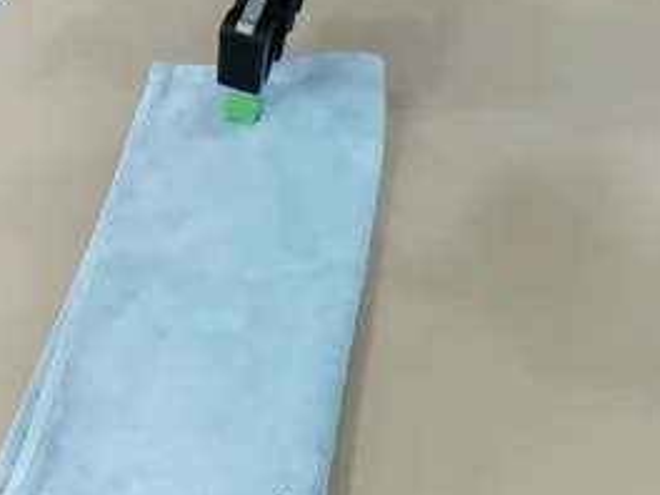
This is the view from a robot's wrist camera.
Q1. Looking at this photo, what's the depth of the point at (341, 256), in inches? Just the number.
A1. 20.8

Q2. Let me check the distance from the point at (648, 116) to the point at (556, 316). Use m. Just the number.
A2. 0.189

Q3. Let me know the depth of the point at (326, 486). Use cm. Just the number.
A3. 43.9

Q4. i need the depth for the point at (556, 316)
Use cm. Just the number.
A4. 49.9

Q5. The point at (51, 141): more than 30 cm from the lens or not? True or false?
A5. True.

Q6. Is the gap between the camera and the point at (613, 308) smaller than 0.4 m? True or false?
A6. False.

